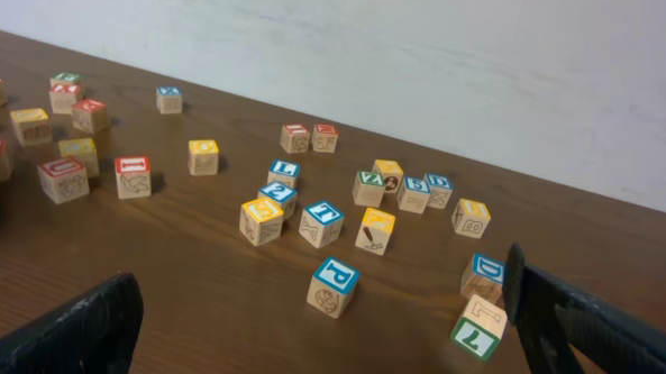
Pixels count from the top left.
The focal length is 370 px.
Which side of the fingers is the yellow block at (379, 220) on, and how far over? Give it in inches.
2.3 in right

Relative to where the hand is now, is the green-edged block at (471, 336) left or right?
right

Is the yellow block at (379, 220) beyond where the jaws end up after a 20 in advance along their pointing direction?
no

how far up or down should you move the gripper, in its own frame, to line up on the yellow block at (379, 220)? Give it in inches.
4.9 in down

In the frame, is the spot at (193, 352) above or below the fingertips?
below

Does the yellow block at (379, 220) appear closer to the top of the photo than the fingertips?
yes

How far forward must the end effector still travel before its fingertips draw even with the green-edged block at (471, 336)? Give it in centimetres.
13.4 cm

